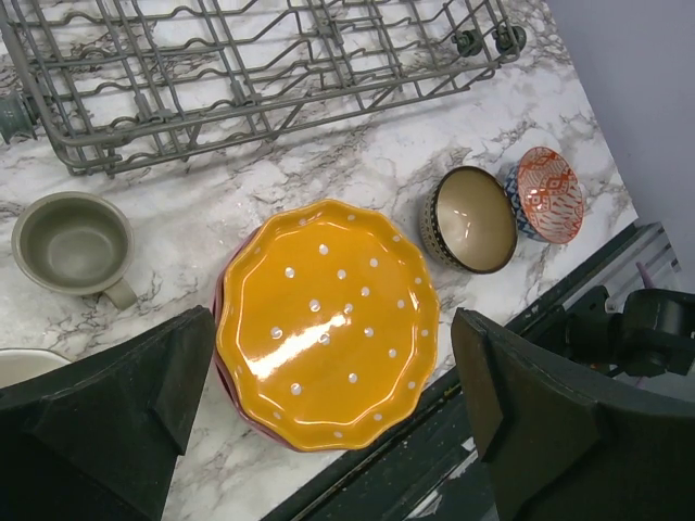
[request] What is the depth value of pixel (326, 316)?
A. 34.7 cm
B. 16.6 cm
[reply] A
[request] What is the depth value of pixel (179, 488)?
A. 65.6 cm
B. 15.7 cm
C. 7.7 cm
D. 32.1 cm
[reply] D
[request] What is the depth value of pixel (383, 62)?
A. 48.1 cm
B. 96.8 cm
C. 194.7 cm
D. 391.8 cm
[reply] A
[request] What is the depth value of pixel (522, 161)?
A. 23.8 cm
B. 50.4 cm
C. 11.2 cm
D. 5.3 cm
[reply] B
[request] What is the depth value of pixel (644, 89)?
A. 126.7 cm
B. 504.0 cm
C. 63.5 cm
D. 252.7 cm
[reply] C
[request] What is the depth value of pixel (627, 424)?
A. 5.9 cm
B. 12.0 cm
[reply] A
